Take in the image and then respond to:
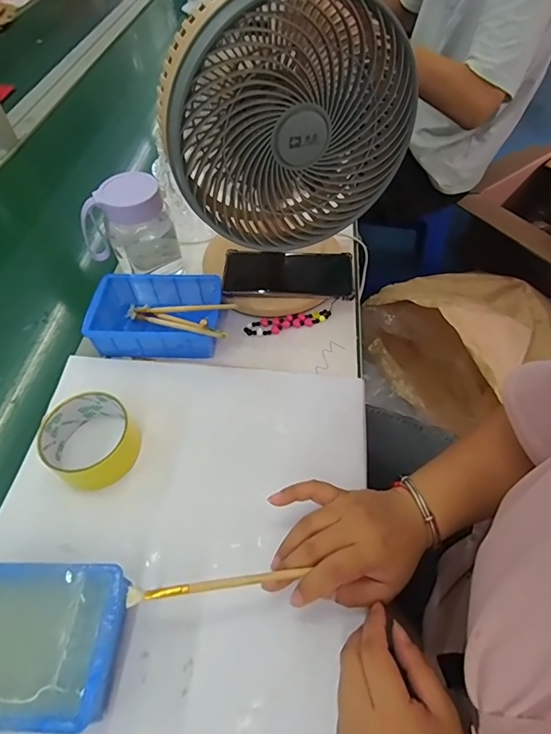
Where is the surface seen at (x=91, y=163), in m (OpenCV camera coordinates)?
(-0.418, -0.467, 0.982)

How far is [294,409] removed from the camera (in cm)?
49.5

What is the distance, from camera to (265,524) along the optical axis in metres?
0.429

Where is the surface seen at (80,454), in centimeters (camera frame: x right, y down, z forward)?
(-19.5, 8.5, 46.3)

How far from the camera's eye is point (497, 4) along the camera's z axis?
0.719 m

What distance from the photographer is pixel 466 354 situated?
951 mm

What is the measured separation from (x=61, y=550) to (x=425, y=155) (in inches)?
40.87

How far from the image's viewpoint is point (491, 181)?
1514 millimetres

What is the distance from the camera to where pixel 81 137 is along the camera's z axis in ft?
3.172

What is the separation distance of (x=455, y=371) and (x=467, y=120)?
53.3 cm

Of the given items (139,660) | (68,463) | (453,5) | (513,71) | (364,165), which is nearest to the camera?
(139,660)

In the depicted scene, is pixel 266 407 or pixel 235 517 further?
pixel 266 407

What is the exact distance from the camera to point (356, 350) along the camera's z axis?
20.71 inches

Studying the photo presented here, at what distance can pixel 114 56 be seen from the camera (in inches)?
43.02

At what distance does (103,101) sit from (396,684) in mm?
1207

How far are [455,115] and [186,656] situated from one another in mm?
914

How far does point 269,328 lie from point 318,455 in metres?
0.165

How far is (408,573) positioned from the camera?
37.7 cm

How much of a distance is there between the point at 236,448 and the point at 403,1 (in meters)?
1.215

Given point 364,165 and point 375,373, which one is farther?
point 375,373

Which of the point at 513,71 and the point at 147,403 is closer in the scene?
the point at 147,403

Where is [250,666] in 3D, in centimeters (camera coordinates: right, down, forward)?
(-1.9, 22.9, 36.9)

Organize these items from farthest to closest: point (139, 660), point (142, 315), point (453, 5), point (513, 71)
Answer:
point (453, 5) → point (513, 71) → point (142, 315) → point (139, 660)
